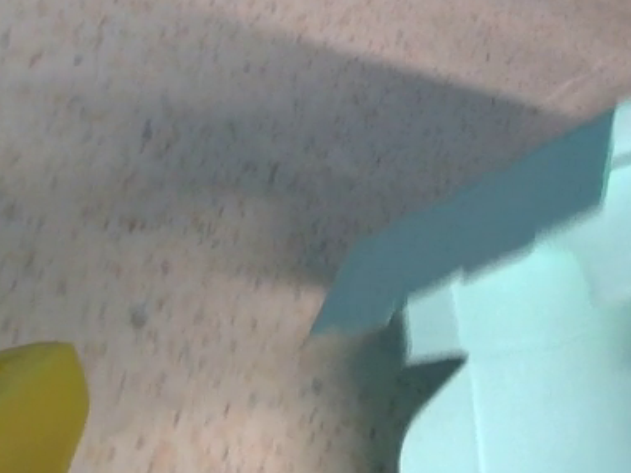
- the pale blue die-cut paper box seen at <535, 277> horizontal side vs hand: right
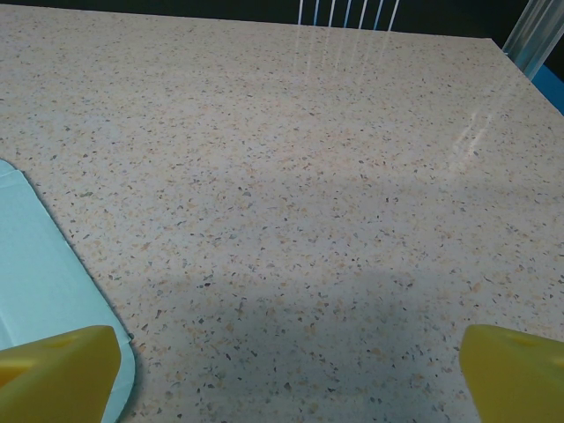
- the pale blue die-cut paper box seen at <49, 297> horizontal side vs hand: left
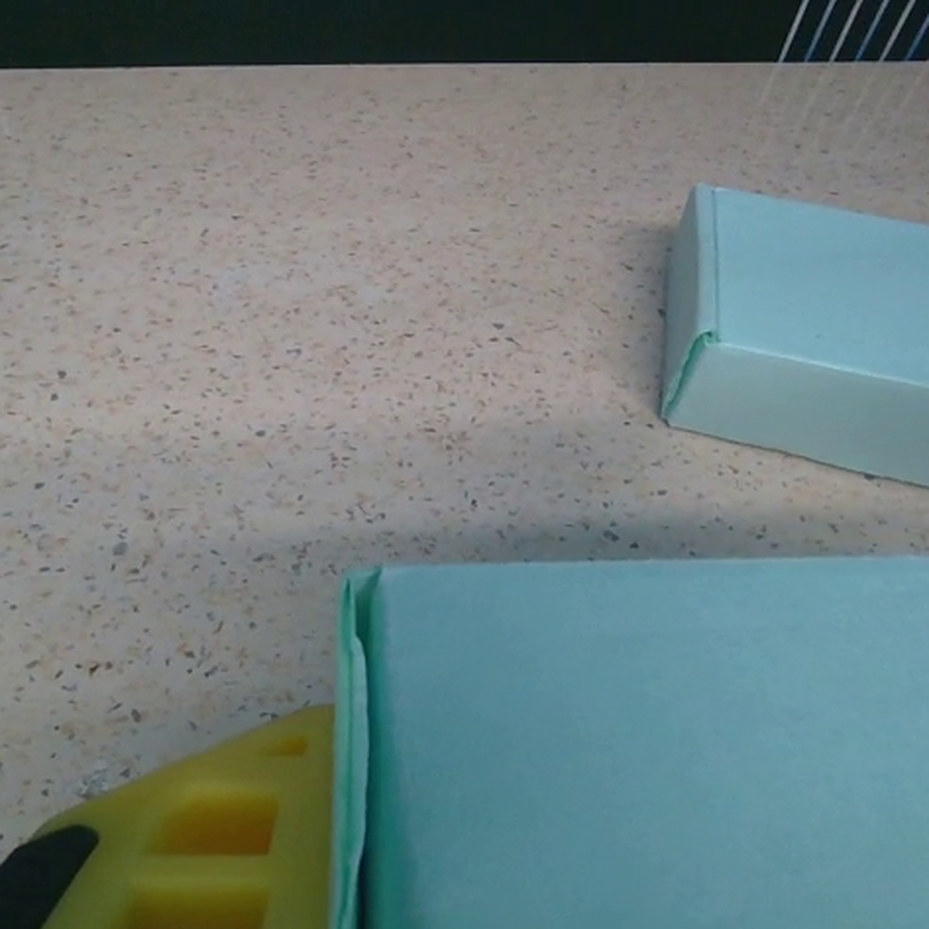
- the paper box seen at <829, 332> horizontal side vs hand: right
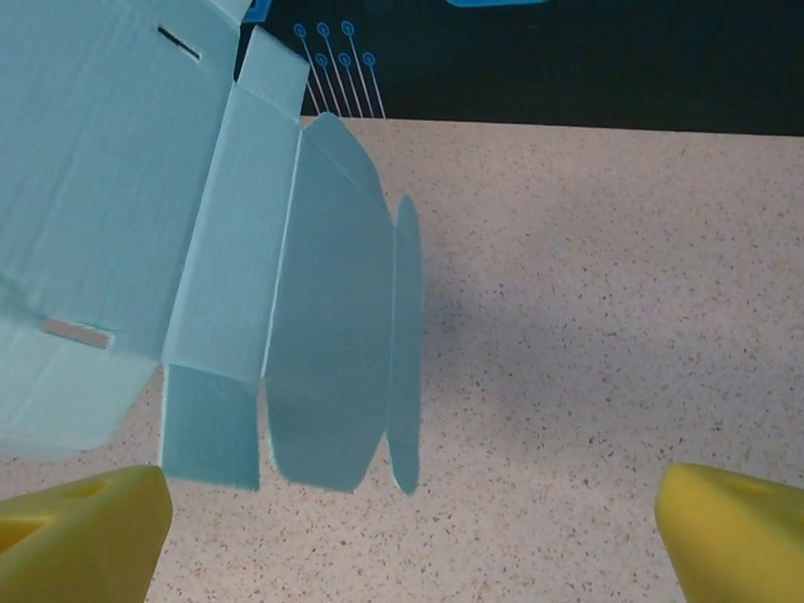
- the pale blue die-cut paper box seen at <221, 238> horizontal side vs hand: left
